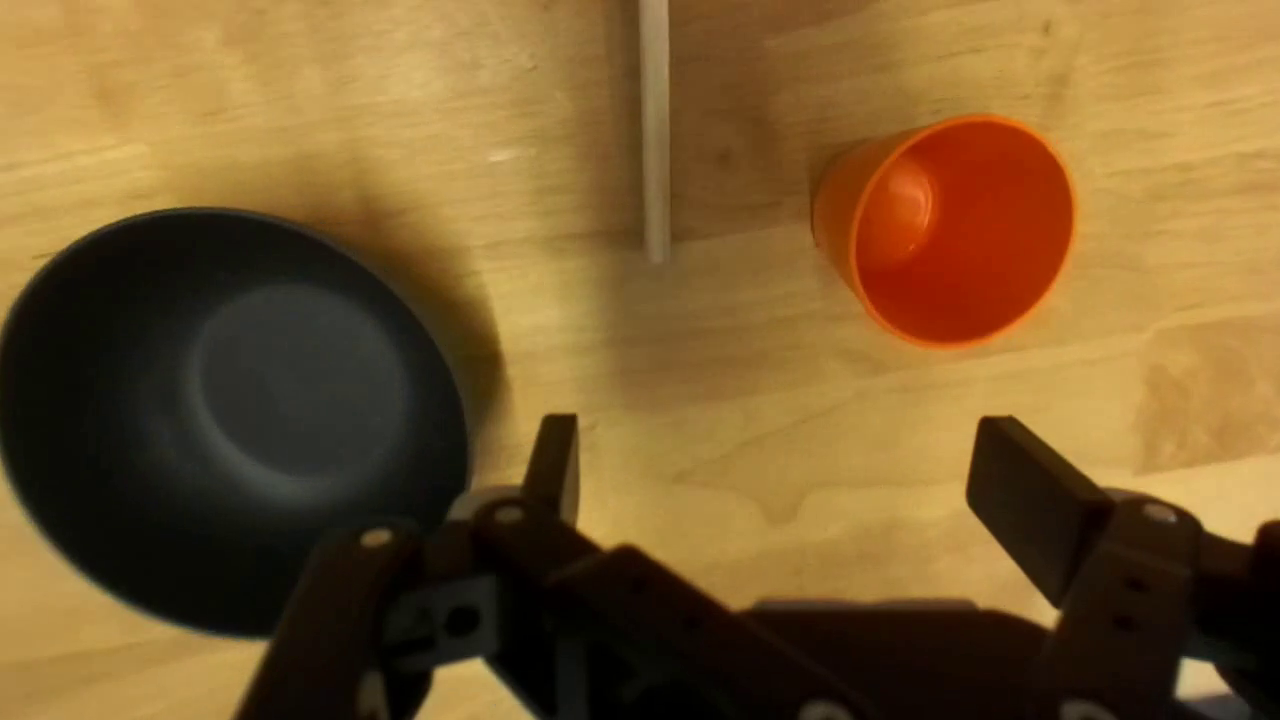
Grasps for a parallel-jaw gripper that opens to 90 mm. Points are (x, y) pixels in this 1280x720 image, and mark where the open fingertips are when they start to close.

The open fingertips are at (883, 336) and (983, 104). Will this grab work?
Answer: Yes

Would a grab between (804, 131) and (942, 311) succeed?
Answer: No

